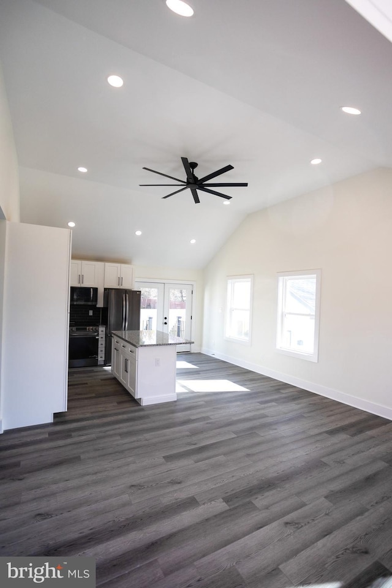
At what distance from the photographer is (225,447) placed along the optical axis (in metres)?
3.03

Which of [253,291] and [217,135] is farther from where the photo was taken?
[253,291]

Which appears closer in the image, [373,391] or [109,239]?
[373,391]

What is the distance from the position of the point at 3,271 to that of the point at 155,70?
101 inches

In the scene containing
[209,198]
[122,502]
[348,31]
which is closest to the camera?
[348,31]

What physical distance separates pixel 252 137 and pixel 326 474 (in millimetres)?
3659

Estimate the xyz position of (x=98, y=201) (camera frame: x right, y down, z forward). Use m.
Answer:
(-1.87, -1.77, 5.47)

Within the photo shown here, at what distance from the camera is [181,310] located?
27.2 ft

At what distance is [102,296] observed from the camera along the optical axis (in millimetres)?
6668

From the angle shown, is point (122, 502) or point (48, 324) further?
point (48, 324)

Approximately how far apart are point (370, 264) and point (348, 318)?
89 cm

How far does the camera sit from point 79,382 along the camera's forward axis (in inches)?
202

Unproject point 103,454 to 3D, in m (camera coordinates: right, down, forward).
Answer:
(-0.92, 1.59, 2.84)

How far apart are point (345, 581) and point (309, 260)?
4366 mm

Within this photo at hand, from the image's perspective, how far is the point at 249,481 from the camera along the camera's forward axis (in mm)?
2463

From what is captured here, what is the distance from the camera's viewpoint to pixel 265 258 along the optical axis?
6.18 meters

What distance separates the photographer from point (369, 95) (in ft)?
6.67

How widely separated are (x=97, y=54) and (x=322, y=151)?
2.81 m

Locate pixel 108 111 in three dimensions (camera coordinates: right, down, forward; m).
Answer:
(-0.94, -1.95, 3.05)

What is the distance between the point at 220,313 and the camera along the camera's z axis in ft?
25.3

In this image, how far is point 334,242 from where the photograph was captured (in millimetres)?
4727

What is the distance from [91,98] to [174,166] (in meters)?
1.68

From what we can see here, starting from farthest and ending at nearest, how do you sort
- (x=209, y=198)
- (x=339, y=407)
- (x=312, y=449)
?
(x=209, y=198) → (x=339, y=407) → (x=312, y=449)
